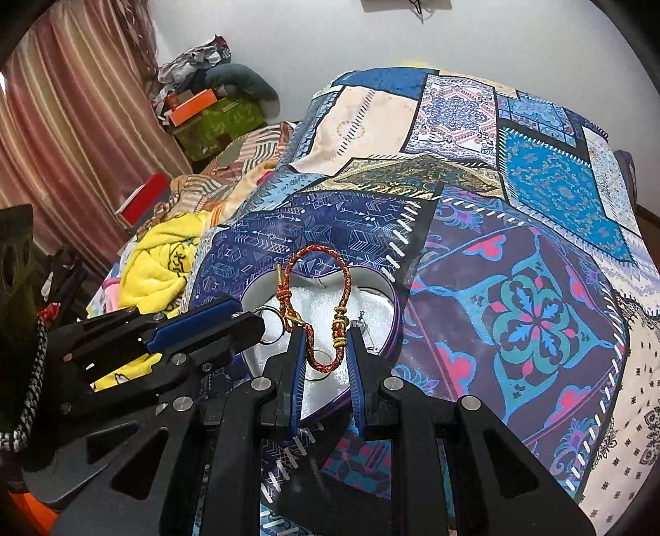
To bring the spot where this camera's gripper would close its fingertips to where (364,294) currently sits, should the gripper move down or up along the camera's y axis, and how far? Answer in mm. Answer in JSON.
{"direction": "up", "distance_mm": 24}

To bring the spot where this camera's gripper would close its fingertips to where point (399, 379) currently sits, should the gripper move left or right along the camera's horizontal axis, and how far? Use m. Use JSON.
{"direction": "right", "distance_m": 0.025}

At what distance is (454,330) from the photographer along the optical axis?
0.455 feet

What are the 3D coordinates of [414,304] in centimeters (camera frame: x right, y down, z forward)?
(6.1, 2.0, 15.8)

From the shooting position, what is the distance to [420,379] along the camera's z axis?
0.136 meters

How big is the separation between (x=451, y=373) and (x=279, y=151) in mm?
882

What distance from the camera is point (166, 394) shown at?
0.073 meters

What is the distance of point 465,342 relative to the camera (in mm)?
132

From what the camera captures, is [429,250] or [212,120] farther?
[212,120]

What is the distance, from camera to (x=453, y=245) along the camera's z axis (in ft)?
0.533

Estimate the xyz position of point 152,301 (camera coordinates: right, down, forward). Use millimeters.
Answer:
(-287, 48, 360)

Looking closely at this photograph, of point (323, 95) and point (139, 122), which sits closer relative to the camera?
point (323, 95)

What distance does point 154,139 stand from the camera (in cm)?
125.0

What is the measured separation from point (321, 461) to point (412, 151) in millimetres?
429

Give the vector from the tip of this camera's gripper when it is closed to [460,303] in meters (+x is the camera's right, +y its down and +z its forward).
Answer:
(0.086, -0.017, 0.014)

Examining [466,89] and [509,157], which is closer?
[509,157]

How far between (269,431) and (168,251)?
432 millimetres

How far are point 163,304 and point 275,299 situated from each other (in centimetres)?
30.6

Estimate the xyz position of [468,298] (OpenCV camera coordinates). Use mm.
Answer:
(92, 16, 142)

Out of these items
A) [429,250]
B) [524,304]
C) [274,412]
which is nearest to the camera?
[274,412]

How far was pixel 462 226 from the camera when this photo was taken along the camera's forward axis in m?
0.167

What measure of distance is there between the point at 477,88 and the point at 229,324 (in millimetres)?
648

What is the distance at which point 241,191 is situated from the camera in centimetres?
46.9

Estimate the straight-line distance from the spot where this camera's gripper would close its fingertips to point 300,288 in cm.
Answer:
5.5

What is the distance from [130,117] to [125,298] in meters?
1.554

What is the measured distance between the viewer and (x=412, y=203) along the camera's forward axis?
0.198 meters

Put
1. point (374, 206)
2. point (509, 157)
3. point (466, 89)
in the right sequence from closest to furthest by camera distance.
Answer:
1. point (374, 206)
2. point (509, 157)
3. point (466, 89)
